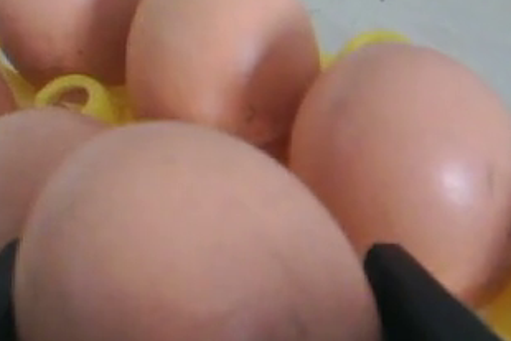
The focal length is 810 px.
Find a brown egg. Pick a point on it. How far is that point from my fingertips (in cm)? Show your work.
Where the fingertips would meet: at (206, 299), depth ≈ 12.0 cm
Brown egg: at (195, 313), depth ≈ 8.0 cm
Forward = object depth - fingertip depth = 8.0 - 12.0 = -4.0 cm
Right of the fingertips ≈ -0.1 cm
Down from the fingertips ≈ -0.9 cm
Distance = √(forward² + right² + down²) = √((-4.0)² + (-0.1)² + (-0.9)²) = 4.1 cm
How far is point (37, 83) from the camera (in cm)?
19.3
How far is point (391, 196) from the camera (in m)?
0.128
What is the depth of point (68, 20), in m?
0.185
